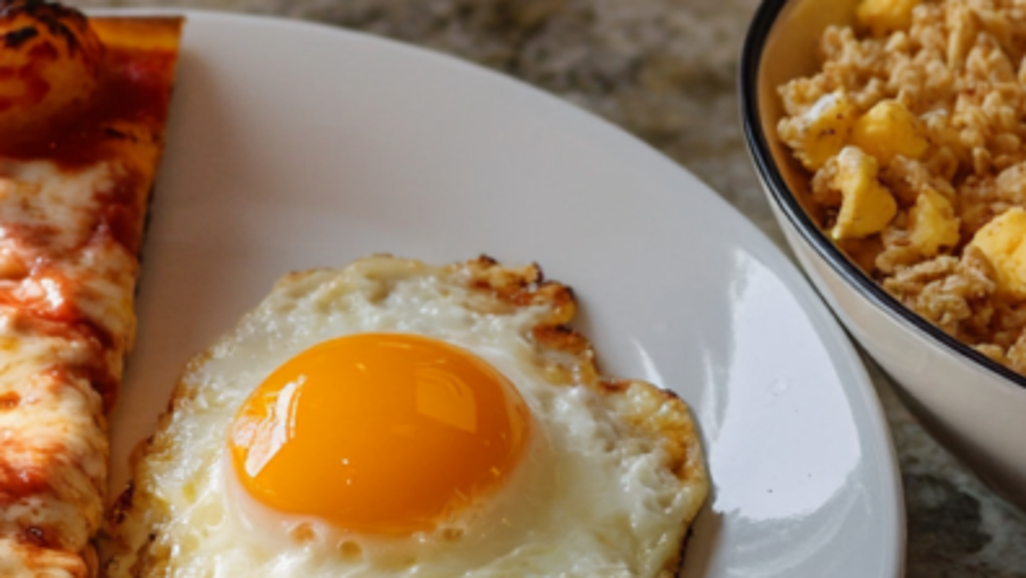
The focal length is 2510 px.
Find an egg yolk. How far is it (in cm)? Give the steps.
Pixel: (379, 431)
Endpoints: (231, 444), (527, 421)
Span in the image = √((527 - 231)² + (444 - 421)²) = 297 px
Physical span ≈ 5.0 cm
Distance = focal length · physical span / span in the image = 2510 · 5.0 / 297 = 42.3 cm
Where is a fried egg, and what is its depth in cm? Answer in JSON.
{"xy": [405, 530], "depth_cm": 41.5}
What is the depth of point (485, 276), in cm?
46.8
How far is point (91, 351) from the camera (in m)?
0.443
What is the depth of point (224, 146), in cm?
50.4
